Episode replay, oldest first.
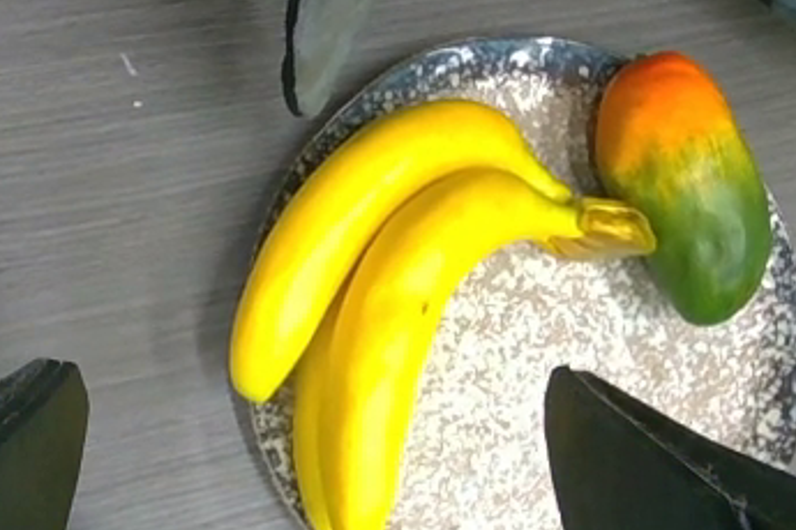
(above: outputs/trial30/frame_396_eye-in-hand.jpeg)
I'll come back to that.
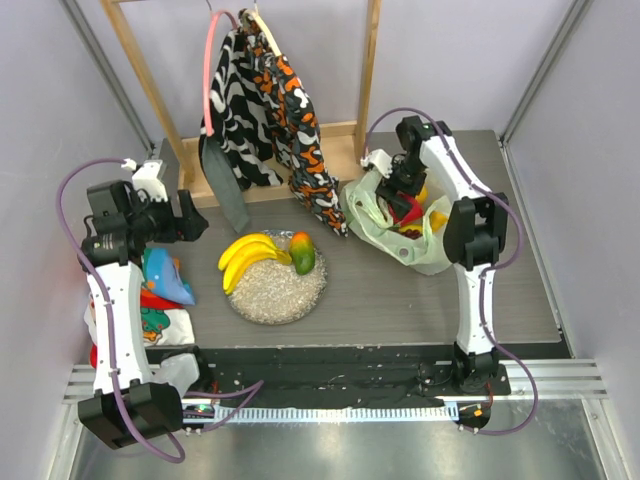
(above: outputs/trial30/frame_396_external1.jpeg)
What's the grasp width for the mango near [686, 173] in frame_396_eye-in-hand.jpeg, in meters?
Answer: I'd say 0.053 metres.
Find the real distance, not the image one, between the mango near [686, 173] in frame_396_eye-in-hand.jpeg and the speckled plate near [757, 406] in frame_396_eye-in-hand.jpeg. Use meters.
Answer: Just about 0.131 metres.
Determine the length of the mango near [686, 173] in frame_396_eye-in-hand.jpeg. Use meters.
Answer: I make the mango near [686, 173] in frame_396_eye-in-hand.jpeg about 0.115 metres.
